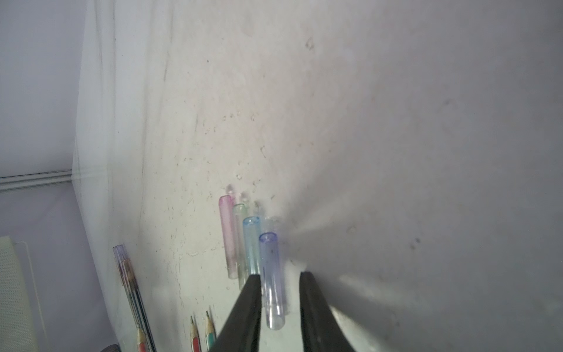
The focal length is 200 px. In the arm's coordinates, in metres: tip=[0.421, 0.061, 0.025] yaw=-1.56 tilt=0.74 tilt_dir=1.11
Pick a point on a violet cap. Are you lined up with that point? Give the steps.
Violet cap: pixel (272, 268)
Going straight down, the gripper lands at: (291, 273)
Gap right in the picture ≈ -0.009 m
Gap up in the picture ≈ 0.001 m
Picture right, in the arm's axes = (cos(yaw), sin(yaw)) = (cos(-1.56), sin(-1.56)) = (0.011, -1.000)
Picture up, in the arm's axes = (-sin(yaw), cos(yaw)) = (1.000, 0.011)
Move = gap right · picture right + gap up · picture up = -0.009 · (0.011, -1.000) + 0.001 · (1.000, 0.011) = (0.001, 0.009) m
Goal = tip + move = (0.421, 0.061) + (0.001, 0.009) = (0.422, 0.070) m
Distance to move = √(0.001² + 0.009²) = 0.009 m
Lined up (within 0.02 m)? 0.009 < 0.02, so yes
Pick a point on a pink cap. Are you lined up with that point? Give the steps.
Pink cap: pixel (228, 238)
Going straight down, the gripper lands at: (291, 273)
Gap right in the picture ≈ -0.041 m
Gap up in the picture ≈ 0.008 m
Picture right, in the arm's axes = (cos(yaw), sin(yaw)) = (cos(-1.56), sin(-1.56)) = (0.011, -1.000)
Picture up, in the arm's axes = (-sin(yaw), cos(yaw)) = (1.000, 0.011)
Move = gap right · picture right + gap up · picture up = -0.041 · (0.011, -1.000) + 0.008 · (1.000, 0.011) = (0.008, 0.041) m
Goal = tip + move = (0.421, 0.061) + (0.008, 0.041) = (0.429, 0.102) m
Distance to move = √(0.008² + 0.041²) = 0.042 m
Lined up (within 0.02 m)? 0.042 ≥ 0.02, so no
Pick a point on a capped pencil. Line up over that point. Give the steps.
Capped pencil: pixel (126, 268)
Going straight down, the gripper lands at: (291, 273)
Gap right in the picture ≈ -0.312 m
Gap up in the picture ≈ -0.126 m, after correcting for the viewing angle (in raw pixels, the point is above the landing spot)
Picture right, in the arm's axes = (cos(yaw), sin(yaw)) = (cos(-1.56), sin(-1.56)) = (0.011, -1.000)
Picture up, in the arm's axes = (-sin(yaw), cos(yaw)) = (1.000, 0.011)
Move = gap right · picture right + gap up · picture up = -0.312 · (0.011, -1.000) + (-0.126) · (1.000, 0.011) = (-0.129, 0.311) m
Goal = tip + move = (0.421, 0.061) + (-0.129, 0.311) = (0.292, 0.372) m
Distance to move = √((-0.129)² + 0.311²) = 0.337 m
Lined up to begin with (within 0.02 m)? 0.337 ≥ 0.02, so no
